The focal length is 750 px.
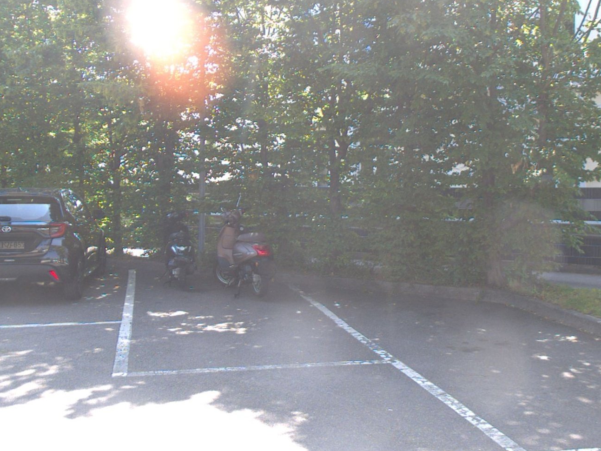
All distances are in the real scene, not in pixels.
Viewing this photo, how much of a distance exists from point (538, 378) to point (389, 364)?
128cm

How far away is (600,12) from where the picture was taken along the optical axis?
9.26 metres

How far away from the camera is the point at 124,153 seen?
13.4 metres

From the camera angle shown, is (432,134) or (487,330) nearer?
(487,330)

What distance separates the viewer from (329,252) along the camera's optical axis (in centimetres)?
1178

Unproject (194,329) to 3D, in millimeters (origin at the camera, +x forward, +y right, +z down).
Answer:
(8292, -1167, 1089)

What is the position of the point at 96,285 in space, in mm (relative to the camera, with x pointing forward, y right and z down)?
(11622, -3142, 885)

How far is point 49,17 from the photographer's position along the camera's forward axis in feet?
45.8

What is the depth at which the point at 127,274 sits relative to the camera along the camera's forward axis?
42.2ft

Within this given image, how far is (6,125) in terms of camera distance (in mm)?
13763

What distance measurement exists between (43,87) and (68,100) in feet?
5.03

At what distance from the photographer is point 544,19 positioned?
9.49m

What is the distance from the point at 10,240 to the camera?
9905 mm

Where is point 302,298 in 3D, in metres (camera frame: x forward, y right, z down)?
(10.18, 0.03, 0.94)

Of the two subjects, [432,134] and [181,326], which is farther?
[432,134]

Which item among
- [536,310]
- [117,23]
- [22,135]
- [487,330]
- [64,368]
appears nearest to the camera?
[64,368]

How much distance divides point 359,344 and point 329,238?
4.27m

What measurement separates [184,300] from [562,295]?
4.91 m

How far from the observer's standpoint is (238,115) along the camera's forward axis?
11924 millimetres

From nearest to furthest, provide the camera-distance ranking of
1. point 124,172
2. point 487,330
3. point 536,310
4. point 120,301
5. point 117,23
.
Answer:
point 487,330
point 536,310
point 120,301
point 117,23
point 124,172

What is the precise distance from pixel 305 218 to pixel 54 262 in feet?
13.5

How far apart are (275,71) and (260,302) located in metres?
3.44

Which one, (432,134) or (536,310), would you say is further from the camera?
(432,134)
